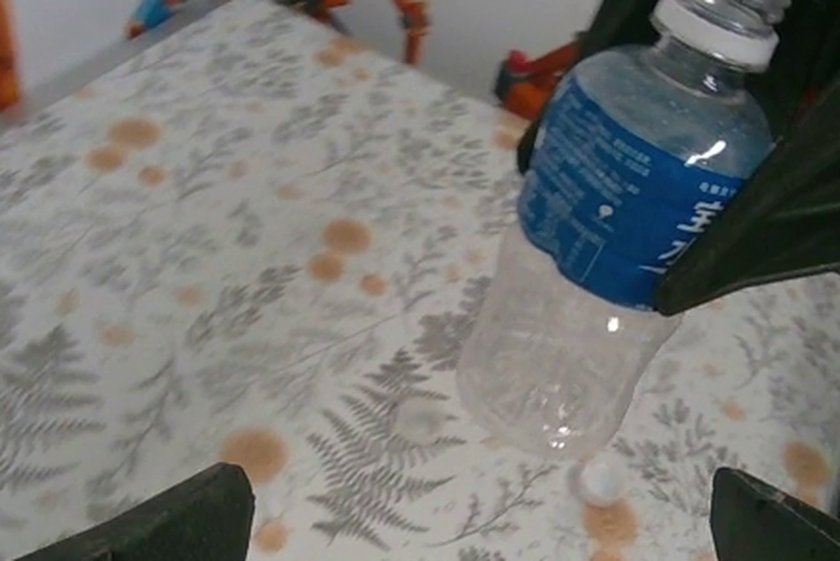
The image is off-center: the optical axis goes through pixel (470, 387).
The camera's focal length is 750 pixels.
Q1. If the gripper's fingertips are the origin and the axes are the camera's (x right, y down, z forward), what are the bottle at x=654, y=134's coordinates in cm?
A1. (4.4, -8.2, 3.5)

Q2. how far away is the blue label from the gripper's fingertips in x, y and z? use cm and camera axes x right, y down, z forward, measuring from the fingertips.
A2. (3.6, -6.6, 4.4)

